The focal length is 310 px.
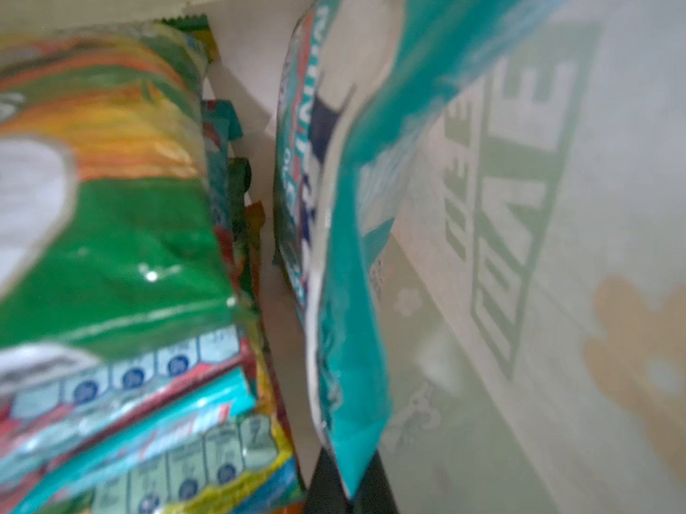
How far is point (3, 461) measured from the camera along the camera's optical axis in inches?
2.45

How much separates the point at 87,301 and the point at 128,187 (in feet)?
0.072

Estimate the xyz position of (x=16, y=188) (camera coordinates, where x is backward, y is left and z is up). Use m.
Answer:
(-0.062, 0.064, 0.013)

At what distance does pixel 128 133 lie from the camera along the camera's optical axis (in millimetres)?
69

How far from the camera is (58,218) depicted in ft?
0.202

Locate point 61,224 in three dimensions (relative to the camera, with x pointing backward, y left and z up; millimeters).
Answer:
(-61, 54, 6)

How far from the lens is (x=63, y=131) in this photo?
0.067 m

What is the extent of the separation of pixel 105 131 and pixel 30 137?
14 millimetres

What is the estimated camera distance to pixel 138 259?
6.2cm

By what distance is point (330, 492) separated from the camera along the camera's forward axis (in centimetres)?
6.5

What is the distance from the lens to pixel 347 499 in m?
0.065

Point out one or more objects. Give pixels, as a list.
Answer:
- teal packet (344, 264)

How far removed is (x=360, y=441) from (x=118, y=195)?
0.073 meters

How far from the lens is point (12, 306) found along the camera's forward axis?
5.8 cm
